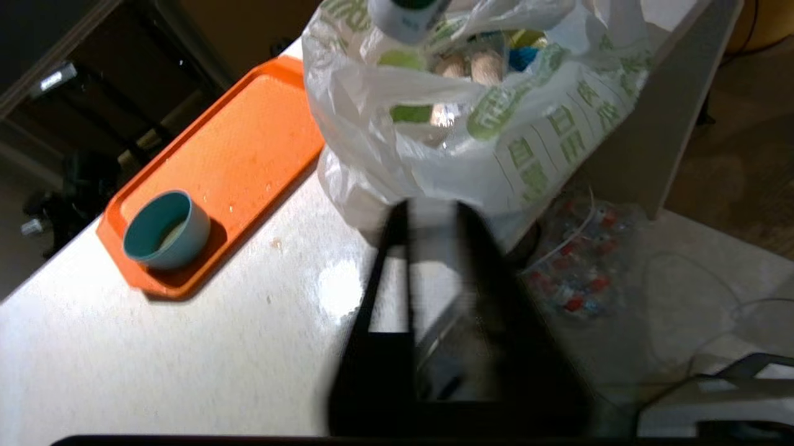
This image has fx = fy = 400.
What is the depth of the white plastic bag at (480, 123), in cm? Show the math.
Real span ≈ 29.9 cm
Opposite edges: (317, 123), (618, 123)
Span in pixels = 618 - 317 = 301 px
Distance = focal length · real span / span in pixels = 400 · 29.9 / 301 = 39.7 cm
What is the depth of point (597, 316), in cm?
118.7
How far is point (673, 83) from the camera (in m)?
0.852
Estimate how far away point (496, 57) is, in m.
0.540
